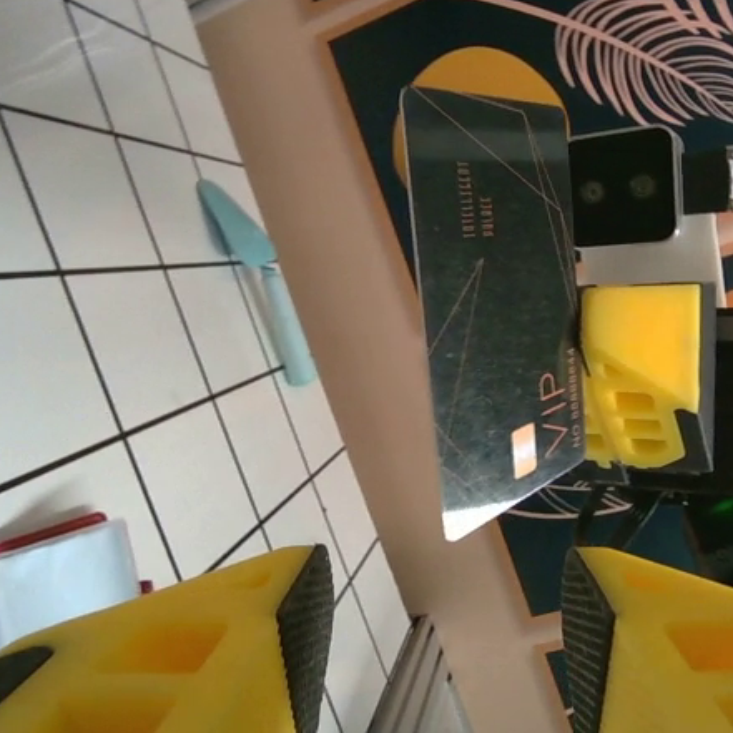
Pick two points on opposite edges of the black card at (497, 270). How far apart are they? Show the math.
Actual size: about 8.5 cm
Endpoints: (482, 97), (517, 501)
Size in the image = sqrt((517 - 482)^2 + (501 - 97)^2) = 406 px
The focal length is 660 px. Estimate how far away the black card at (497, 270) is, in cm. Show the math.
Depth = focal length * actual size / size in the image = 660 * 8.5 / 406 = 13.8 cm
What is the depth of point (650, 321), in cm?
16.4
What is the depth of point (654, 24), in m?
0.63
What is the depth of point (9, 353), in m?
0.32
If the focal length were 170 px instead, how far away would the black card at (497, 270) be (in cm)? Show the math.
Depth = focal length * actual size / size in the image = 170 * 8.5 / 406 = 3.6 cm
